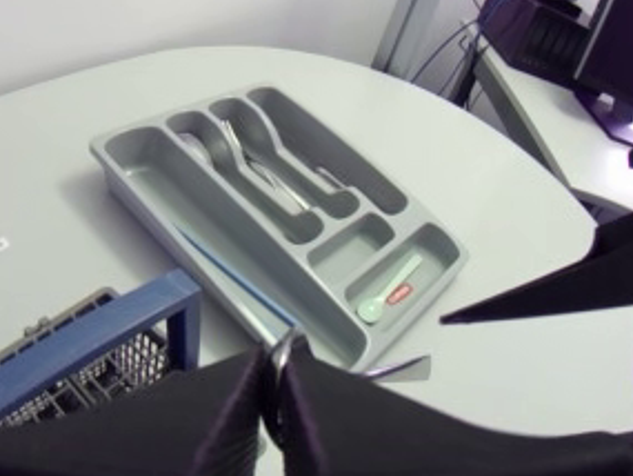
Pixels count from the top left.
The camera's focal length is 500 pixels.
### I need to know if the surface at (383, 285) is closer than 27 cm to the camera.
No

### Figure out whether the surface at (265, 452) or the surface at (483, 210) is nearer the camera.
The surface at (265, 452)

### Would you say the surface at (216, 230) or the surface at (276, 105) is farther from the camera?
The surface at (276, 105)

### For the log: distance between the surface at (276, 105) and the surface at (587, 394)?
About 55.2 cm

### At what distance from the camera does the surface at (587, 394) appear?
About 53.0 cm

